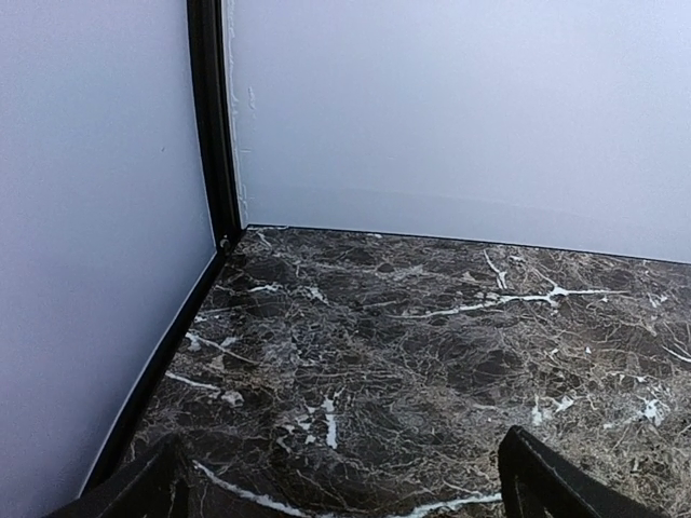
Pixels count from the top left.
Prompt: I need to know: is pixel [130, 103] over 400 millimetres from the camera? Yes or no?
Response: no

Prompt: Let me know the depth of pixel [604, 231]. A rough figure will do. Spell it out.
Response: four hundred ten millimetres

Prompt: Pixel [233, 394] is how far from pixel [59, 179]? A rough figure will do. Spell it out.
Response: one hundred ninety-two millimetres

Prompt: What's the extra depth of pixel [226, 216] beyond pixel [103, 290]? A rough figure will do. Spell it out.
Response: one hundred ninety-eight millimetres

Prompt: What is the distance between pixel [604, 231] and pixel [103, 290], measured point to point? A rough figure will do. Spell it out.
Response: five hundred seventy-two millimetres

